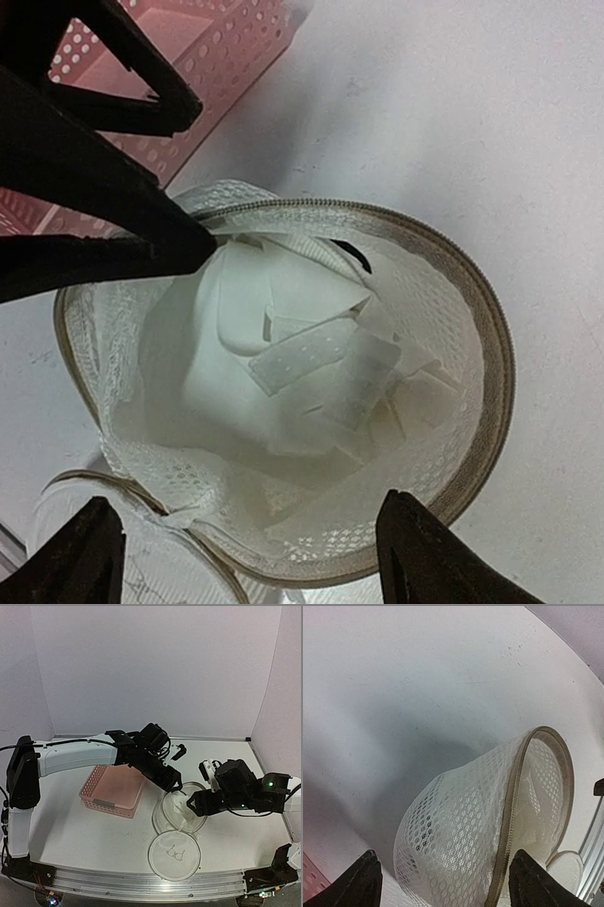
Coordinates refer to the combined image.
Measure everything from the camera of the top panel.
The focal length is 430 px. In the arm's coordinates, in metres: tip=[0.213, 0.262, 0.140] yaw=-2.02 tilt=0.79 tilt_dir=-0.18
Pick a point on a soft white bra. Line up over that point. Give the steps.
Soft white bra: at (276, 358)
Spot straight below the gripper: (303, 479)
Error right in the picture ≈ -0.006 m
Error up in the picture ≈ 0.050 m
Picture right, in the arm's axes = (cos(yaw), sin(yaw)) = (cos(-2.02), sin(-2.02)) = (-0.434, -0.901)
Picture up, in the arm's axes = (-sin(yaw), cos(yaw)) = (0.901, -0.434)
Move = error right * picture right + error up * picture up = -0.006 * (-0.434, -0.901) + 0.050 * (0.901, -0.434) = (0.048, -0.016) m
New position = tip + move = (0.213, 0.262) + (0.048, -0.016) = (0.261, 0.246) m
Distance to move = sqrt(0.048^2 + (-0.016)^2) = 0.051 m
Already lined up (within 0.02 m)? 0.051 >= 0.02, so no
